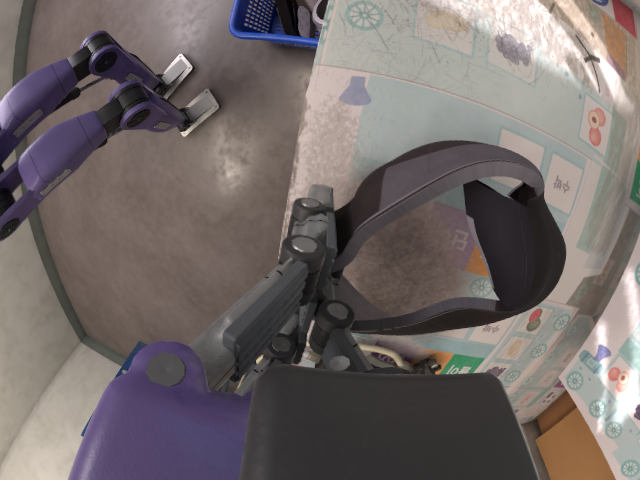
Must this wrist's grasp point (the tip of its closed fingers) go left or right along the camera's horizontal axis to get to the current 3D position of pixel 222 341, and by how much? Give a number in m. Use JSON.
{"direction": "left", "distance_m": 0.017}

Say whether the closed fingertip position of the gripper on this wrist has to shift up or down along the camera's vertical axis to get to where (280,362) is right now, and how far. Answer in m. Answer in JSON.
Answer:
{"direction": "down", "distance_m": 0.044}

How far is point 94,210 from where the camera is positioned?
3.890 feet

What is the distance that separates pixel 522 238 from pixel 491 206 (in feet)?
0.069

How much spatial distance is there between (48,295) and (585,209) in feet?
9.926

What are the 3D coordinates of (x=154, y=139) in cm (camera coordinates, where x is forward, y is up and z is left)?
(96.6, 44.2, 72.8)

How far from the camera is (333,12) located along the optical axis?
0.551ft

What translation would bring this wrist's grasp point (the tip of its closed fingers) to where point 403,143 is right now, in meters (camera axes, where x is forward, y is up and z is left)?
(0.064, 0.093, -0.078)

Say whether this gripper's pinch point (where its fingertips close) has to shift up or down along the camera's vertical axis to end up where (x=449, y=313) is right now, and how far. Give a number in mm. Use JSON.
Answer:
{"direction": "down", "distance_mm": 30}

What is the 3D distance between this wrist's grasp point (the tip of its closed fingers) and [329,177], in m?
0.110

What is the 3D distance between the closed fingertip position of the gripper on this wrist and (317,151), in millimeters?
116

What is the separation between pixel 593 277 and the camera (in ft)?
0.841

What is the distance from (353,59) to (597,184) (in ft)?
1.060

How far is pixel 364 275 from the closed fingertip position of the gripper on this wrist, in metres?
0.149

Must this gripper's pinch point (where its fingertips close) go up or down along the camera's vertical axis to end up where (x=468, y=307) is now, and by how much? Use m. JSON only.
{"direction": "down", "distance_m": 0.026}

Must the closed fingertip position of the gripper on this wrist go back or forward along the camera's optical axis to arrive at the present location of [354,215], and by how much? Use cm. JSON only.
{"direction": "back", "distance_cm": 2.8}

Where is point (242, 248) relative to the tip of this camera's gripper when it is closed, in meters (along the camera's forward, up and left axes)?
(1.033, -0.030, 0.348)

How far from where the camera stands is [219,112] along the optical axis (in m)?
0.899

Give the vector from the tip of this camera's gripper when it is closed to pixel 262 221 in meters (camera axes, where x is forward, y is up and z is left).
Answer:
(0.955, 0.086, 0.237)

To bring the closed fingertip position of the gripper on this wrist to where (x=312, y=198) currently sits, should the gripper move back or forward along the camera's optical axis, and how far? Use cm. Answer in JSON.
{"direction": "back", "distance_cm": 2.5}
